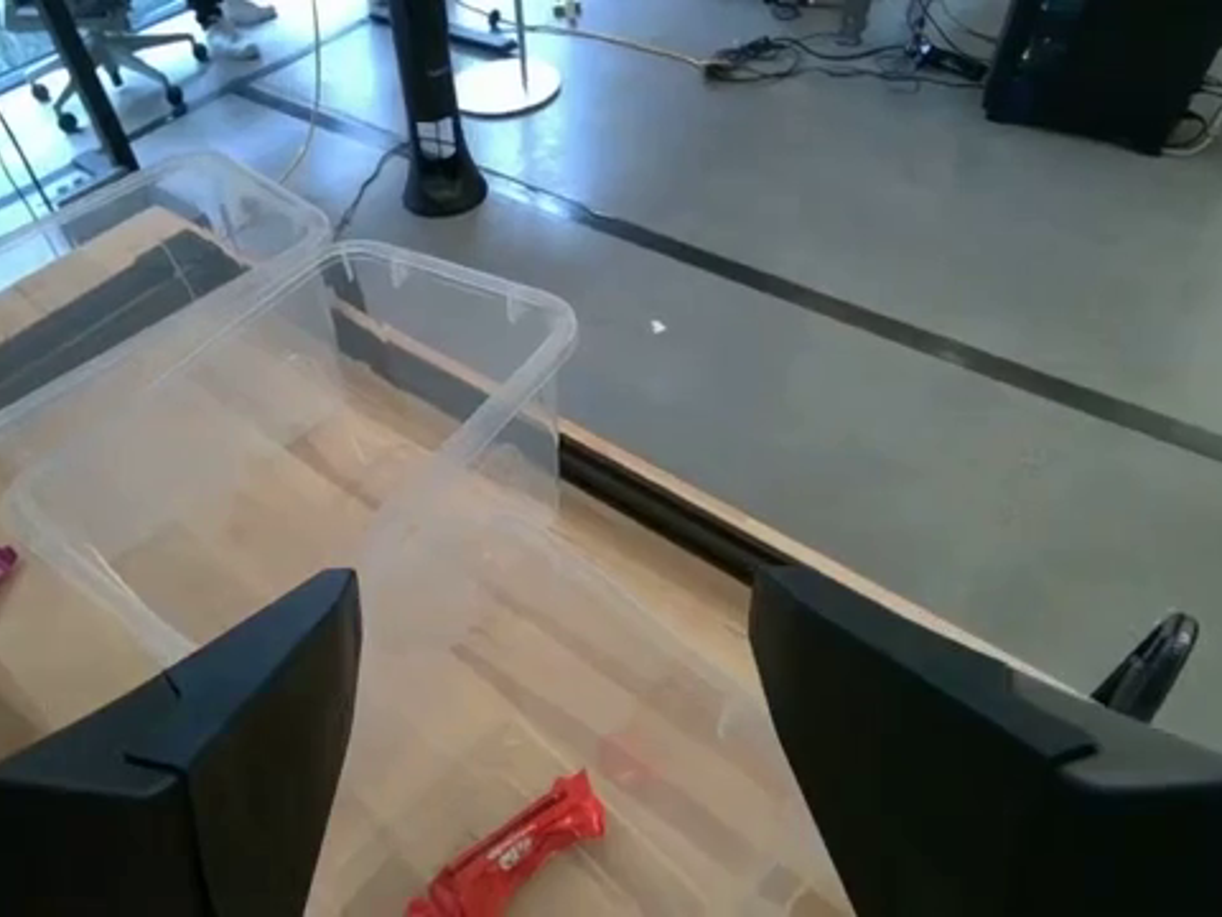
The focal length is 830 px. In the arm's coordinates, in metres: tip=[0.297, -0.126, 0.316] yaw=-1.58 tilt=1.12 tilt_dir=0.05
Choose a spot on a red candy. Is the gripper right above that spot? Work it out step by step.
Red candy: at (477, 882)
Spot straight below the gripper: below the picture
Error right in the picture ≈ -0.058 m
Error up in the picture ≈ 0.059 m
Picture right, in the arm's axes = (cos(yaw), sin(yaw)) = (cos(-1.58), sin(-1.58)) = (-0.009, -1.000)
Picture up, in the arm's axes = (-sin(yaw), cos(yaw)) = (1.000, -0.009)
Move = error right · picture right + error up · picture up = -0.058 · (-0.009, -1.000) + 0.059 · (1.000, -0.009) = (0.060, 0.057) m
Goal = tip + move = (0.297, -0.126) + (0.060, 0.057) = (0.357, -0.069) m
Distance to move = √(0.060² + 0.057²) = 0.083 m
Lined up (within 0.02 m)? 0.083 ≥ 0.02, so no
